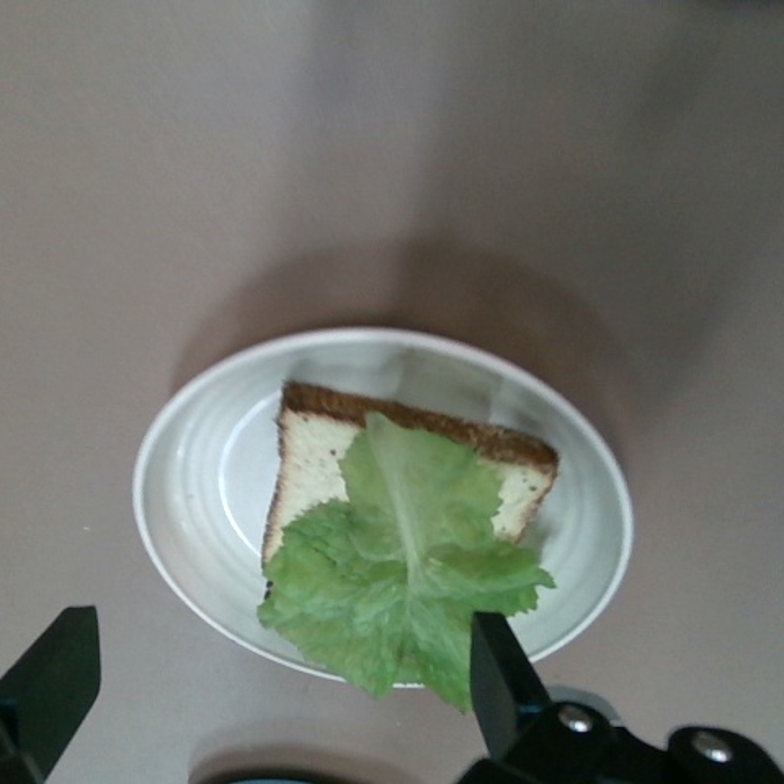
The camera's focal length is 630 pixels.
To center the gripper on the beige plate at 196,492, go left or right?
left
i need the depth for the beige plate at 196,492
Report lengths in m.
about 0.271m
